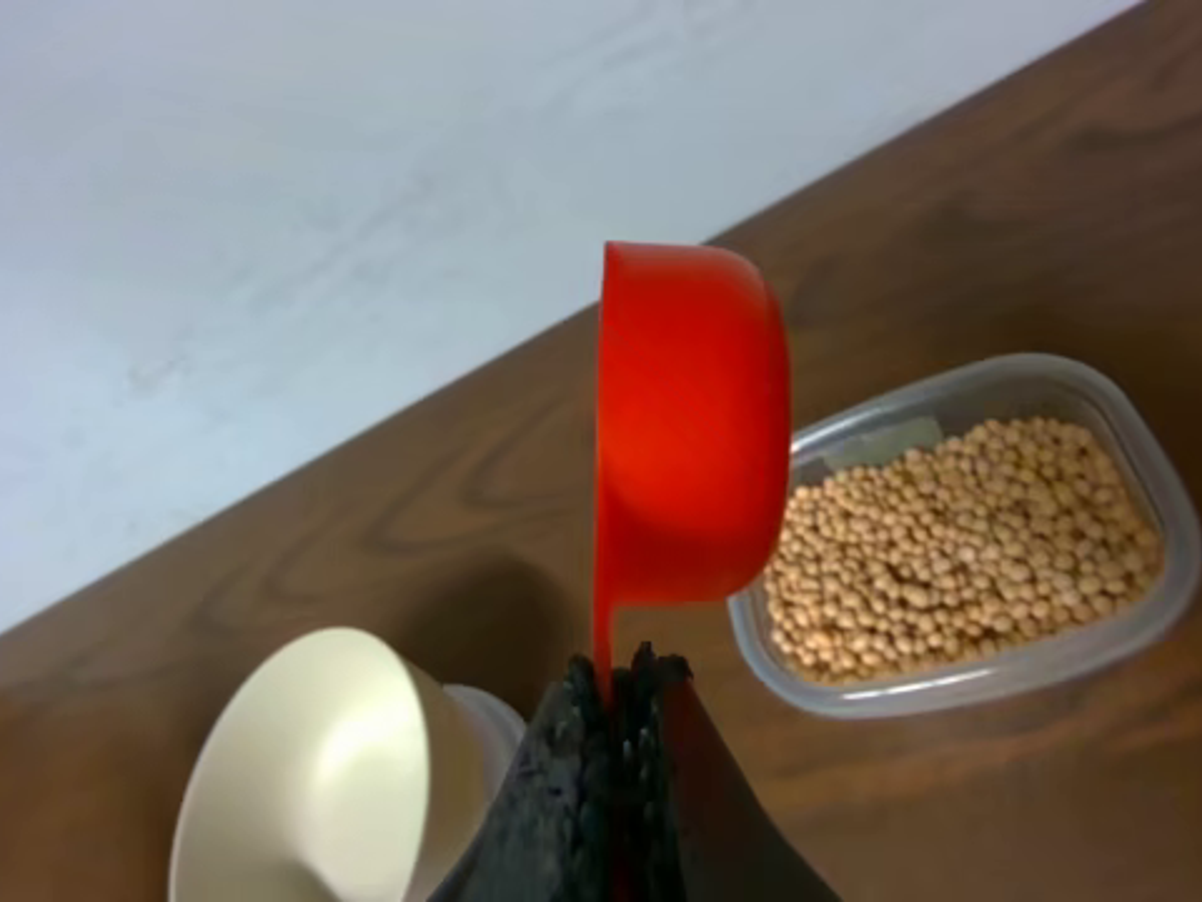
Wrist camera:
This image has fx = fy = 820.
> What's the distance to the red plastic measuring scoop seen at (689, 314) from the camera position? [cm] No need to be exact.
Somewhere near 10 centimetres.
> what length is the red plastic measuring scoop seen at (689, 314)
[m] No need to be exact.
Somewhere around 0.05 metres.
